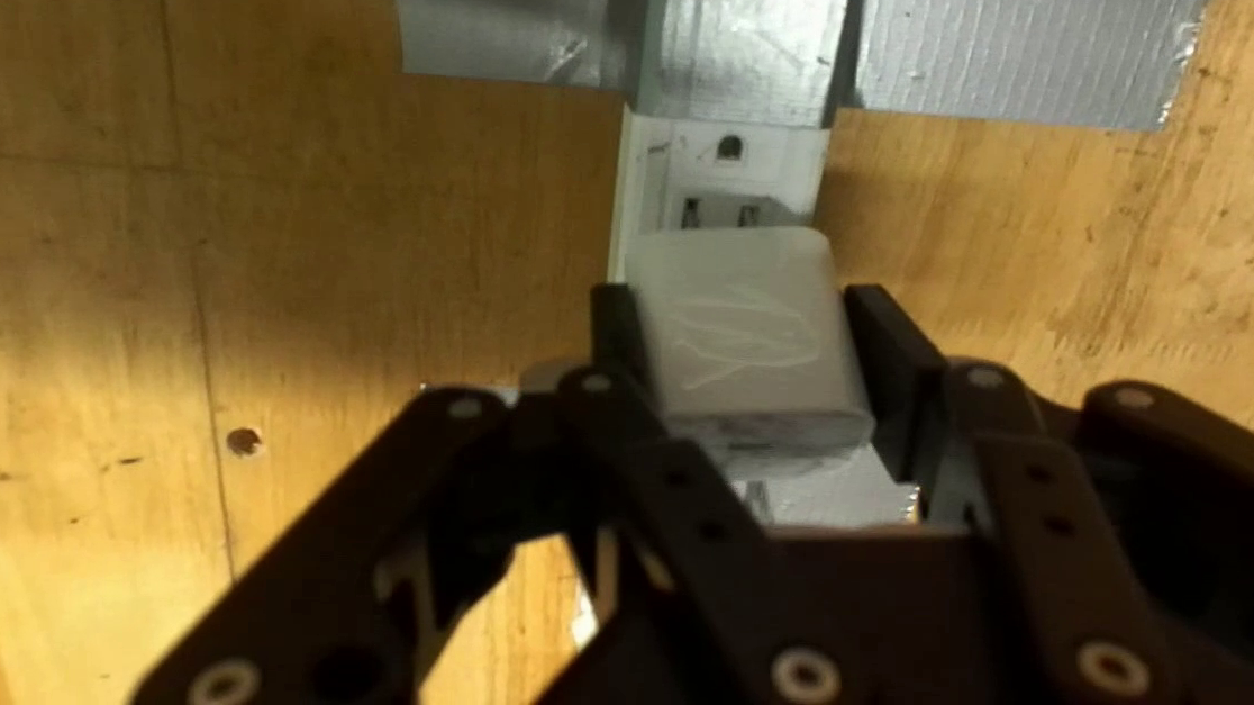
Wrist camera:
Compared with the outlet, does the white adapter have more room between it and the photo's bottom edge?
no
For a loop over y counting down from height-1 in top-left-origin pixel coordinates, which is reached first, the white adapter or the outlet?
the white adapter
